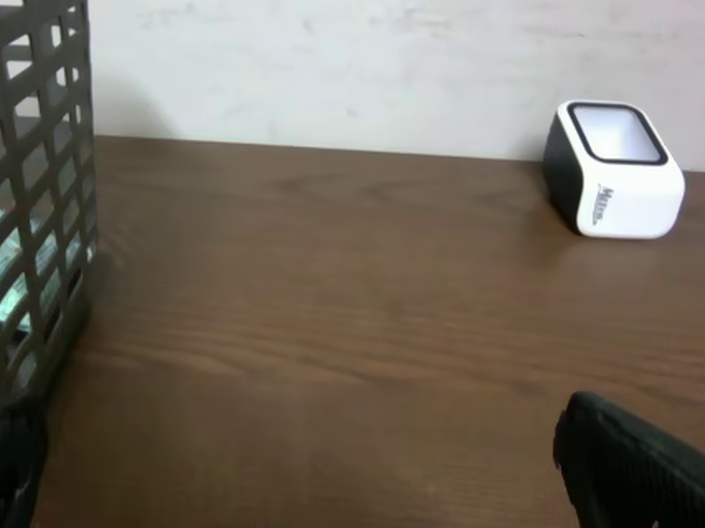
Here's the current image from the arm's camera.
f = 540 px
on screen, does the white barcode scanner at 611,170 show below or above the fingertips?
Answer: above
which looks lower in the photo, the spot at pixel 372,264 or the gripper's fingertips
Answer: the gripper's fingertips
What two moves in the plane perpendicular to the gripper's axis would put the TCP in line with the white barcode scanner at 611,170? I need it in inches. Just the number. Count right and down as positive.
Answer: +10.1, +2.9
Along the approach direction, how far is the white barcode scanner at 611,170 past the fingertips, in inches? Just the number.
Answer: 13.5
